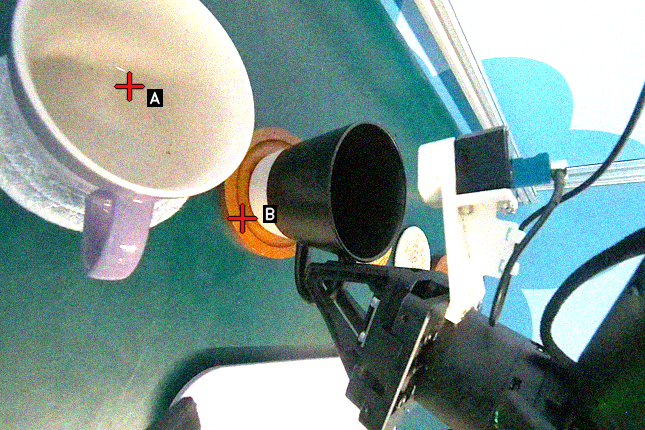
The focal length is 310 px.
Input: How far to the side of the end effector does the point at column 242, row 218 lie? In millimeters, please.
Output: left by 80 millimeters
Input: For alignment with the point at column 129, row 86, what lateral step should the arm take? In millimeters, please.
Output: left by 131 millimeters
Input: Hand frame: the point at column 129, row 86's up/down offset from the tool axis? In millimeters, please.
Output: up by 78 millimeters
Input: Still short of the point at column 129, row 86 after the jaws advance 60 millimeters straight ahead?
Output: yes
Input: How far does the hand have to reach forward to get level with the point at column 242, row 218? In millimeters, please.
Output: 160 millimeters
